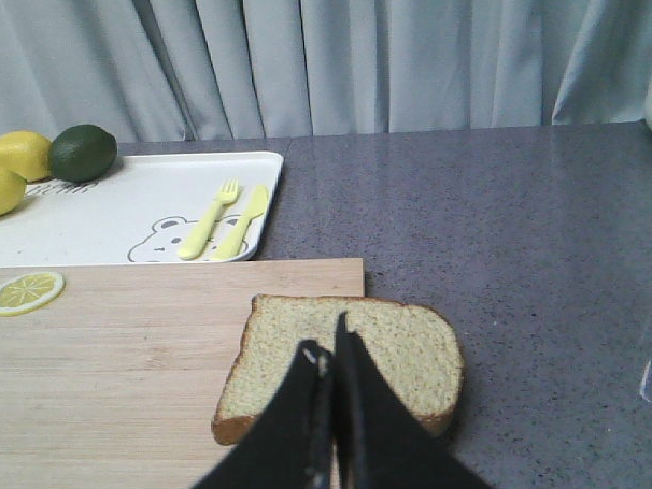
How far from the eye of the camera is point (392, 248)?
0.497m

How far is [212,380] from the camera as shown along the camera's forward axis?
34.6 cm

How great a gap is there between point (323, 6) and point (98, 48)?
0.320 m

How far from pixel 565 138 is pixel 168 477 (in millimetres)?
632

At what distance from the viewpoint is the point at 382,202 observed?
580 mm

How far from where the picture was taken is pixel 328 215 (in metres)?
0.562

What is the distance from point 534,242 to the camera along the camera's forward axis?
491 millimetres

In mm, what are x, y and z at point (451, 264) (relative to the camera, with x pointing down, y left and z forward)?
(18, -110, 468)

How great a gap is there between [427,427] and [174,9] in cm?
62.2

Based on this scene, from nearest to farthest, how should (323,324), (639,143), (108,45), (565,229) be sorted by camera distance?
(323,324)
(565,229)
(639,143)
(108,45)

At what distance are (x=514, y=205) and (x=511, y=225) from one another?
4.1 centimetres

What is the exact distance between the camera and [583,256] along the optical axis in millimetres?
465

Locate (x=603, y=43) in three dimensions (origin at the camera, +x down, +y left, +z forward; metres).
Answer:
(-0.261, -0.360, 0.692)

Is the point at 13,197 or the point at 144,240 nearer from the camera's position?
the point at 144,240

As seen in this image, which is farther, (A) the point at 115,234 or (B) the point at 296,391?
(A) the point at 115,234

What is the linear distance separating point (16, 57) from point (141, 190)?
1.015ft

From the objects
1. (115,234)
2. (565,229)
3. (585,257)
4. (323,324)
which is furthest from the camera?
(115,234)

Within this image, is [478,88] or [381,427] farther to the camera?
[478,88]

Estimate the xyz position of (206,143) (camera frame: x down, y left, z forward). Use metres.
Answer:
(-0.150, 0.177, 0.780)

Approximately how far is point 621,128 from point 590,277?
1.241ft

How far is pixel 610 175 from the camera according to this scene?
0.595 meters

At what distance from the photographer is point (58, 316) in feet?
1.361

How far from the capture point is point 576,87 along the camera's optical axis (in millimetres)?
722
